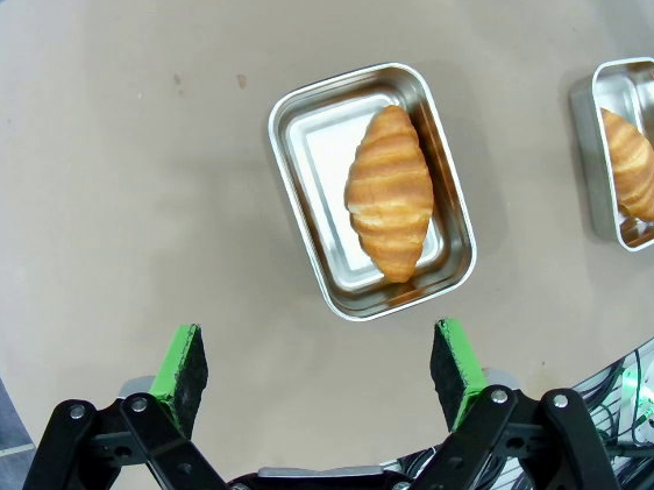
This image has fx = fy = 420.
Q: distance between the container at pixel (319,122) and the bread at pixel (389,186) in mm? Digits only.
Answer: 85
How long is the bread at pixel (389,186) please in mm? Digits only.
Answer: 126
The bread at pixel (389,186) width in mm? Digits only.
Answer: 68
